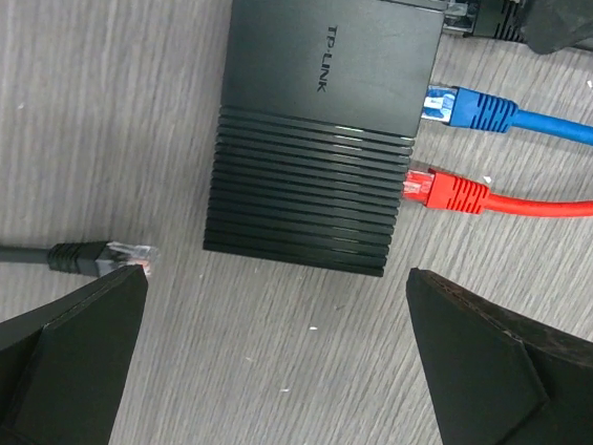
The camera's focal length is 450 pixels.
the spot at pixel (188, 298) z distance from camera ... 19.4 cm
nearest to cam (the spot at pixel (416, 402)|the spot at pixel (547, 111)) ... The spot at pixel (547, 111)
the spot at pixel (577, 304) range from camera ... 19.9 cm
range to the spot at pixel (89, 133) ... 17.1 cm
